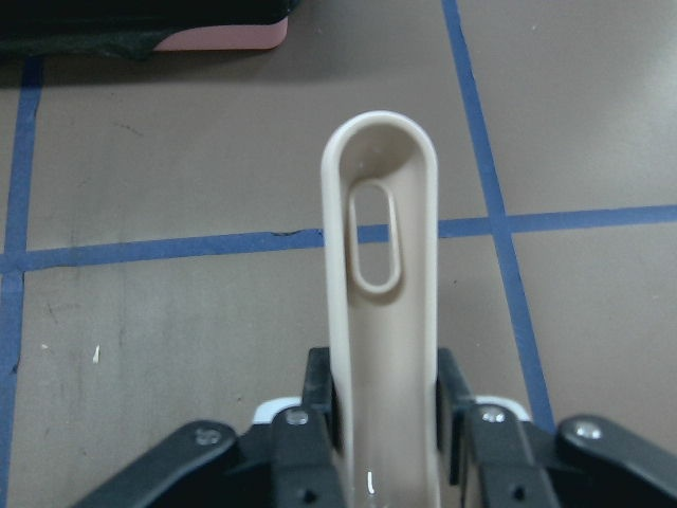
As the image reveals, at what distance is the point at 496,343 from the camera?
0.779 feet

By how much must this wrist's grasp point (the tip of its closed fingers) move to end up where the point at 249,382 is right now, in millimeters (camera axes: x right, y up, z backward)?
(-56, -20, -64)

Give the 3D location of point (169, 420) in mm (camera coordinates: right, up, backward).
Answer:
(-77, -74, -216)

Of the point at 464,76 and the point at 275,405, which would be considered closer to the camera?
the point at 275,405

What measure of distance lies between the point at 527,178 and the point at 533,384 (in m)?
0.11

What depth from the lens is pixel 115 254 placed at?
0.783ft

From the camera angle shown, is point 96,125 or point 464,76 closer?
point 96,125

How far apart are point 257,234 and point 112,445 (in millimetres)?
113

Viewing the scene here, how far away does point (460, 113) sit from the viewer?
279 mm

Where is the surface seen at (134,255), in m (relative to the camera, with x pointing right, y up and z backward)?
(-0.102, -0.002, -0.239)

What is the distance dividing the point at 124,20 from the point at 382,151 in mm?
184

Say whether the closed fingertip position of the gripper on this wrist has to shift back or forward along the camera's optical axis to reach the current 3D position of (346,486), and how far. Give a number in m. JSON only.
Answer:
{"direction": "back", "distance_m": 0.021}

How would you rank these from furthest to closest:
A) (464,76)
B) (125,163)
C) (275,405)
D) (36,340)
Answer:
1. (464,76)
2. (125,163)
3. (36,340)
4. (275,405)

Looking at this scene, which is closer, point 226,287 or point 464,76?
point 226,287

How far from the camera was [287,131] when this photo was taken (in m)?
0.27

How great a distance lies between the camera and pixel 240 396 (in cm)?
22.1

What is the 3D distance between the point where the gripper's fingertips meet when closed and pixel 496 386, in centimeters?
9.5

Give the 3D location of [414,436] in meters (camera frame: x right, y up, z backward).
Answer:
(0.020, -0.055, -0.149)

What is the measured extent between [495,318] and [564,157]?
0.338 ft

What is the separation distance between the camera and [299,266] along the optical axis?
0.797 ft

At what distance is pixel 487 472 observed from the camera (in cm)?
8.3

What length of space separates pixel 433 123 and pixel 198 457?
0.23m

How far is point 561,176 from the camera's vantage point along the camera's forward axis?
0.887ft

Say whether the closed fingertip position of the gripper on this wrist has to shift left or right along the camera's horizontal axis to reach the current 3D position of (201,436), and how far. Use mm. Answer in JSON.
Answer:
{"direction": "left", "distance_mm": 42}

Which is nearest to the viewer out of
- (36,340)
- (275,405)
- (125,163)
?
(275,405)

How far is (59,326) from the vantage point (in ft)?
0.74

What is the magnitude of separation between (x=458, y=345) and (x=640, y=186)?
0.14m
